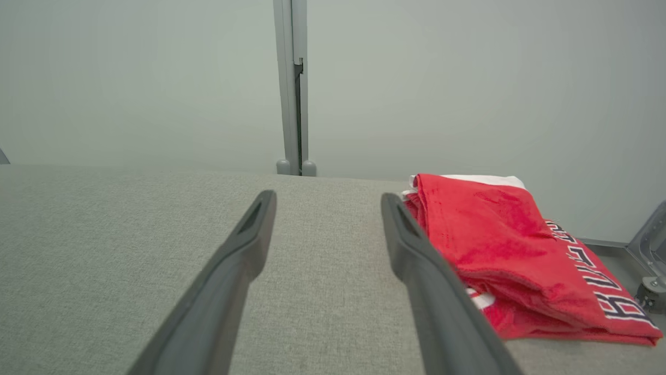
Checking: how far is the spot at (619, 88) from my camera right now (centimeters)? 54.0 cm
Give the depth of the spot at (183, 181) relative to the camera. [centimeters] 41.0 cm
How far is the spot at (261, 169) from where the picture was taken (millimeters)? 741 mm
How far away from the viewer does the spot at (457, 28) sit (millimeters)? 520 mm
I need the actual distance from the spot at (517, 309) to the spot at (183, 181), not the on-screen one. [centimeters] 44.5 cm
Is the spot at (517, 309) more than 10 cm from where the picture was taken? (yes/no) yes
